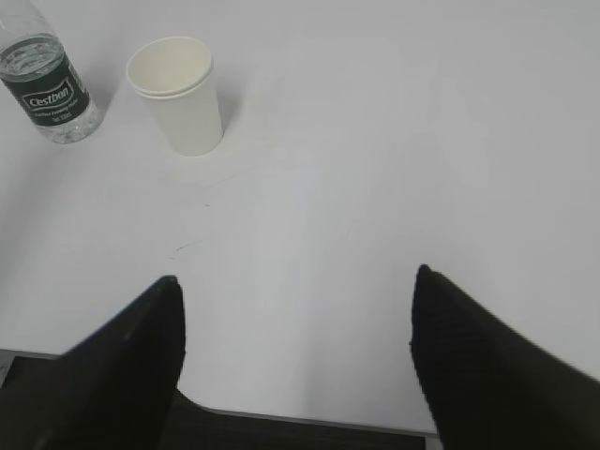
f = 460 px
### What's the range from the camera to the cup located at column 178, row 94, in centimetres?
~36.5 centimetres

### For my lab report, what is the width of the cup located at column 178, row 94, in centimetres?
~5.9 centimetres

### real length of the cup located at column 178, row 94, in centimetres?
~10.5 centimetres

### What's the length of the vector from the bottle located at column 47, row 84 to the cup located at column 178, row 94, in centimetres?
~13.2 centimetres

